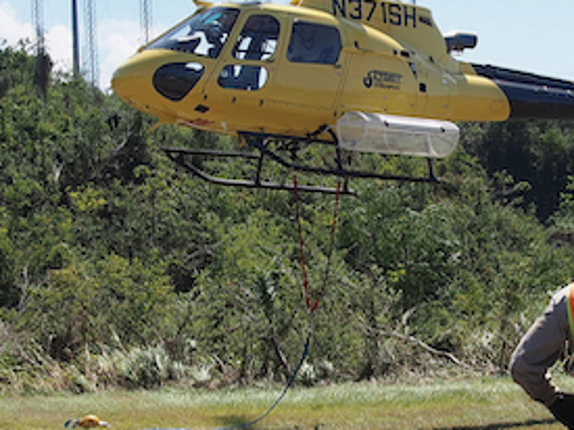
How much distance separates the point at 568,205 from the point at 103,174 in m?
18.2

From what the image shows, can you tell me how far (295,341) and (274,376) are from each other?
0.73 m

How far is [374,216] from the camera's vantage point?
26.3 meters

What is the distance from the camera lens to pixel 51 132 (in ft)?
120

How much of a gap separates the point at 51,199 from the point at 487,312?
1688 centimetres

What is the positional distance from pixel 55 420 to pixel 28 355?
556 cm

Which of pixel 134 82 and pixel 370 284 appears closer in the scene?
pixel 134 82

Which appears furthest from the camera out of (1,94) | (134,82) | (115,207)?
(1,94)

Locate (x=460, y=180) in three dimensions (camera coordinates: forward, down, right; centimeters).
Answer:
(3266, -105, 525)

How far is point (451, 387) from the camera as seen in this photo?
15719 mm

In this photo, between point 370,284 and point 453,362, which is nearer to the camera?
point 453,362

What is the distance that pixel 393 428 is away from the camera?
453 inches

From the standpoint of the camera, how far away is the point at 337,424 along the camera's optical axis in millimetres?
11984

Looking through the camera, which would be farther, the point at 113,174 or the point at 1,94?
the point at 1,94

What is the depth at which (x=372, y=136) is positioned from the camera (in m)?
12.5

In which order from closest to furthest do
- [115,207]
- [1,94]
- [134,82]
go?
[134,82]
[115,207]
[1,94]

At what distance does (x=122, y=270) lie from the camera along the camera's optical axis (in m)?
21.5

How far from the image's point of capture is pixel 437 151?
42.1ft

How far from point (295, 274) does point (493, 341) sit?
4.31 m

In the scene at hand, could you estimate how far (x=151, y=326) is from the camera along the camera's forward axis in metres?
18.7

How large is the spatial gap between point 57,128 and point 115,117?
77.0 inches

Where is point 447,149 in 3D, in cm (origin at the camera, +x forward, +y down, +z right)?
(1296, -79, 193)

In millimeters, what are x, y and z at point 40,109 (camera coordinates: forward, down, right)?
(38178, -3480, -8119)
